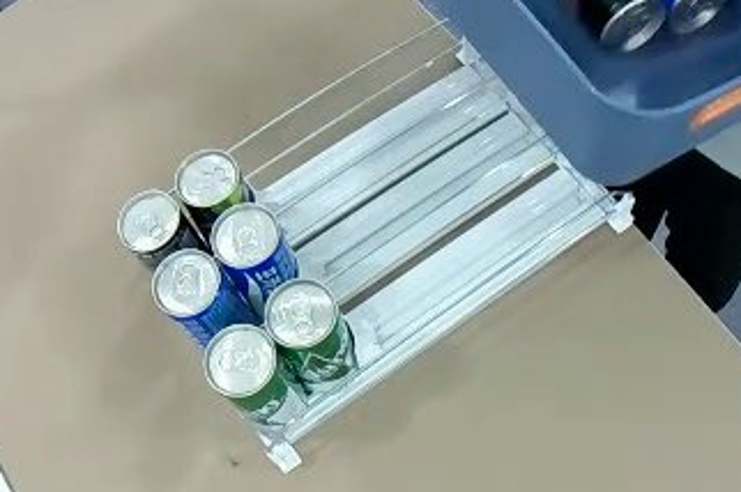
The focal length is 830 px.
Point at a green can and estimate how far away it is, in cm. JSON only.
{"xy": [309, 327], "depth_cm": 56.1}
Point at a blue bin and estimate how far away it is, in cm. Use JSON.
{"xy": [622, 113], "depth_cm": 46.2}
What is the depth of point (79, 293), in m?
0.713
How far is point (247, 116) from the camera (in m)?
0.772
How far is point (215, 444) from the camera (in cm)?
67.5
